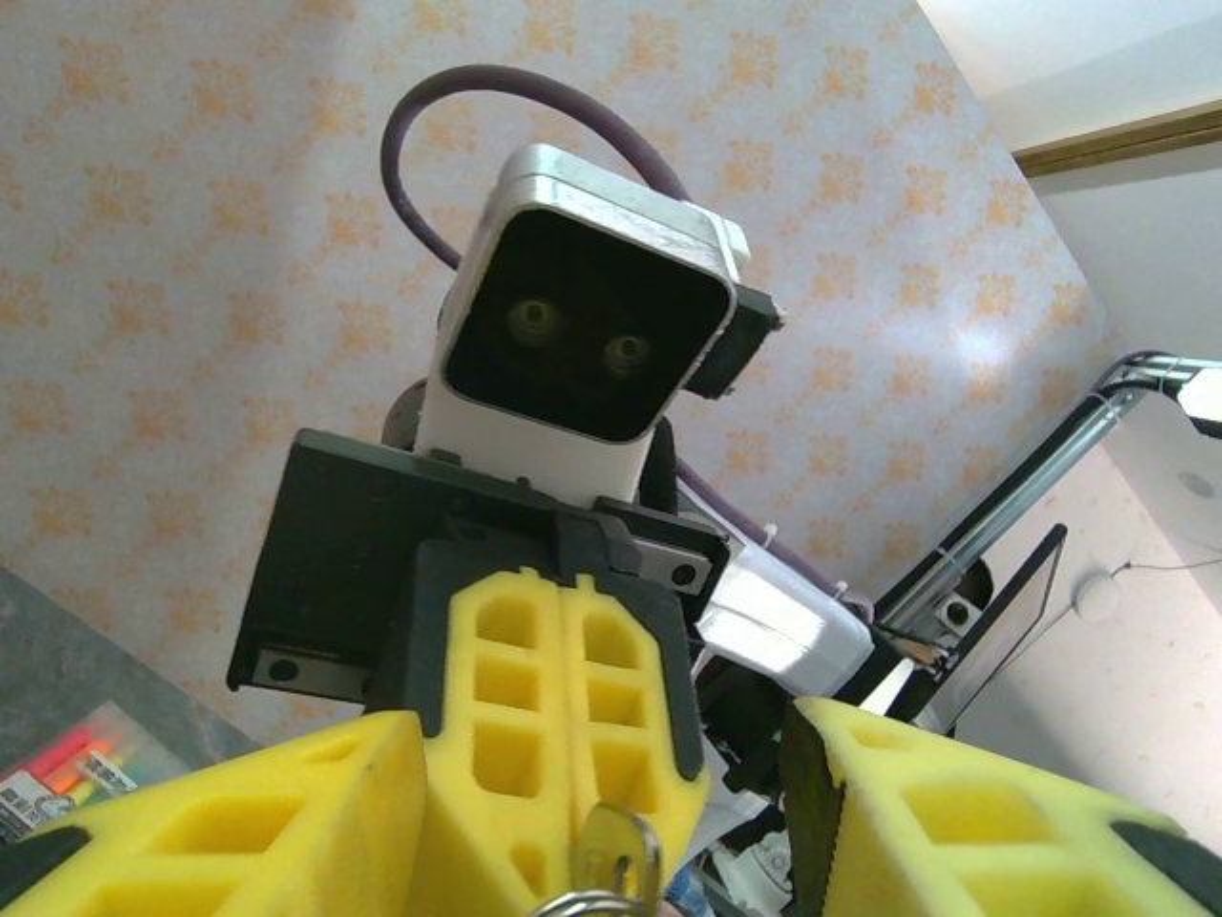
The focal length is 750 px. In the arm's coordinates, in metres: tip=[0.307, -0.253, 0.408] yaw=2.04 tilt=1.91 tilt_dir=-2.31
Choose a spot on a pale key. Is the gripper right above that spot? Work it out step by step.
Pale key: at (613, 847)
Spot straight below the gripper: (490, 861)
Offset right in the picture ≈ 0.013 m
Offset up in the picture ≈ 0.010 m
Picture right, in the arm's axes = (cos(yaw), sin(yaw)) = (cos(2.04), sin(2.04)) = (-0.452, 0.892)
Picture up, in the arm's axes = (-sin(yaw), cos(yaw)) = (-0.892, -0.452)
Move = offset right * picture right + offset up * picture up = 0.013 * (-0.452, 0.892) + 0.010 * (-0.892, -0.452) = (-0.015, 0.007) m
Target = tip + move = (0.307, -0.253) + (-0.015, 0.007) = (0.292, -0.246) m
Distance to move = sqrt((-0.015)^2 + 0.007^2) = 0.017 m
Lined up (within 0.02 m)? 0.017 < 0.02, so yes
